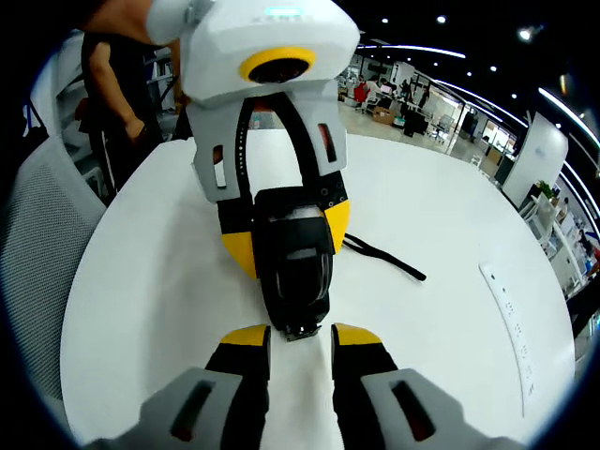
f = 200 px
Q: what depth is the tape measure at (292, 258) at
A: 10.3 centimetres
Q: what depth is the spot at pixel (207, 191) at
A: 11.2 centimetres
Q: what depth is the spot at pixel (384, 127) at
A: 358.5 centimetres
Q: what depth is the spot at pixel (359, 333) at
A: 9.1 centimetres
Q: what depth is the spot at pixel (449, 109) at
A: 348.2 centimetres
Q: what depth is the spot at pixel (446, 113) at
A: 358.5 centimetres
